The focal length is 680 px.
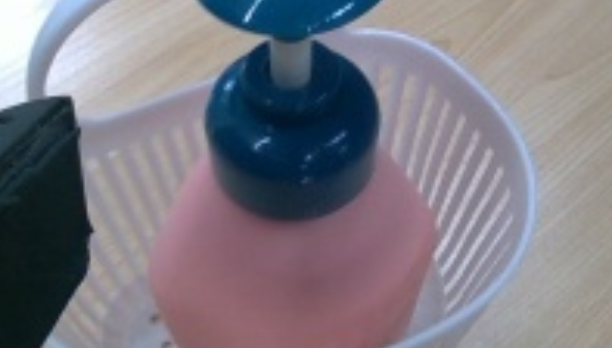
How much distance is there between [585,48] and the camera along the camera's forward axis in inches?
13.01

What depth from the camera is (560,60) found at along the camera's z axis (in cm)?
32.6

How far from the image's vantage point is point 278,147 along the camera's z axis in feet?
0.442

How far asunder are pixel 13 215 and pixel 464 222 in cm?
15.3

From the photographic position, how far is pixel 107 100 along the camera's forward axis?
31.8 centimetres

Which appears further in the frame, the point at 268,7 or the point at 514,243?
the point at 514,243

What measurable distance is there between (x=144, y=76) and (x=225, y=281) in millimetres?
190

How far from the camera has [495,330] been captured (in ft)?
0.820

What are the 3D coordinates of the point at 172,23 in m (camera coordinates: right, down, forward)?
(-0.068, -0.078, 0.346)

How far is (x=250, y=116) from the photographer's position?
137 mm

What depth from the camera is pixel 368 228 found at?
15.6 centimetres

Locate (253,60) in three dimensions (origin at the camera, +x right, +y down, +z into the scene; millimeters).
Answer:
(-10, -23, 135)

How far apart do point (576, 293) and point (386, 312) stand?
12.0 centimetres

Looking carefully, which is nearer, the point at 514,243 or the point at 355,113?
the point at 355,113

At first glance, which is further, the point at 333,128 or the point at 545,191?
the point at 545,191

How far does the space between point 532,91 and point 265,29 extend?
23.7 centimetres

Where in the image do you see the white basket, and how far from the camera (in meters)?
(473, 156), 0.201 meters

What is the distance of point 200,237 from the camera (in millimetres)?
164

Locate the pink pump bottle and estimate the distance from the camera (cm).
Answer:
(296, 237), 14.8 cm
